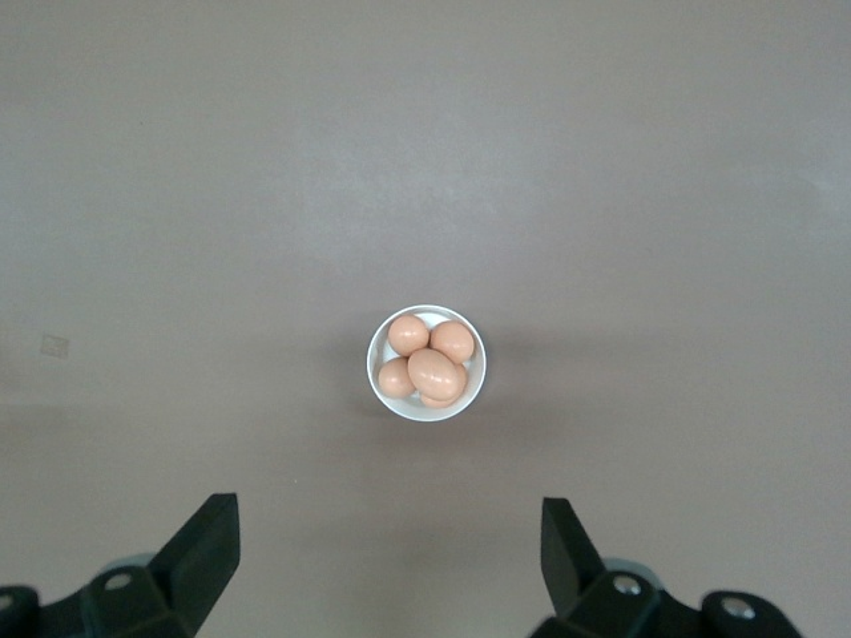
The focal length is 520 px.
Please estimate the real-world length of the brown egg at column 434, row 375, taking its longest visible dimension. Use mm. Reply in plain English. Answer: 60 millimetres or so.
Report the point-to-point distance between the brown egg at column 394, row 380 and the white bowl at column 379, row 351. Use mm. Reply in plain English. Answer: My estimate is 40 millimetres.
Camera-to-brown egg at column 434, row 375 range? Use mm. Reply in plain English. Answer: That's 509 millimetres.
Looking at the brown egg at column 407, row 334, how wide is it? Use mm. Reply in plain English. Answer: 41 millimetres or so.
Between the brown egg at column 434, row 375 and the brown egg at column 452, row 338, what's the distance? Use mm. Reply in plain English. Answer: Somewhere around 41 millimetres.
